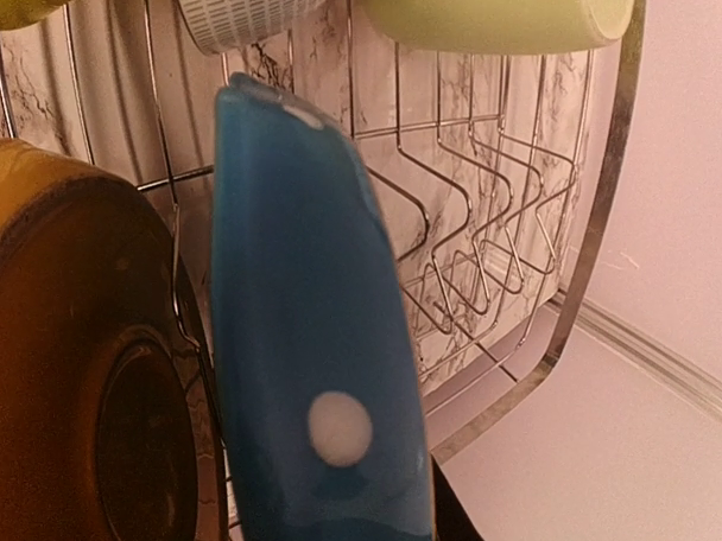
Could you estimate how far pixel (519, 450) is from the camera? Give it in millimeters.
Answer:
That's 409 mm.
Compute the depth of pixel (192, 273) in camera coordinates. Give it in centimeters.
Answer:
Estimated at 20.4 cm.
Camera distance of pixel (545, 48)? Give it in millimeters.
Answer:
About 129 mm from the camera.
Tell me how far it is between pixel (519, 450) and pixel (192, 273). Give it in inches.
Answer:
It comes to 15.5 in.
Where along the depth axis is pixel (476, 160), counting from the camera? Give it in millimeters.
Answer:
304 mm.
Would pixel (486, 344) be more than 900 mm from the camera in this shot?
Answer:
No
